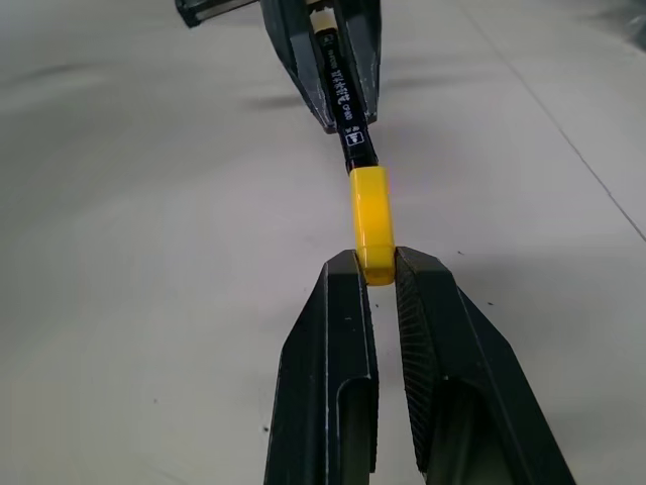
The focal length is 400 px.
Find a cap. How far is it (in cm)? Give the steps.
Location: (370, 223)
Opposite edges: (367, 167), (379, 285)
Size in pixels = sqrt((379 - 367)**2 + (285 - 167)**2) = 119 px
Real size ~ 3.1 cm
Depth = focal length * real size / size in pixels = 400 * 3.1 / 119 = 10.4 cm
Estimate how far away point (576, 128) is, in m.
0.29
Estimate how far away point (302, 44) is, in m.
0.13
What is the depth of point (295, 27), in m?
0.14
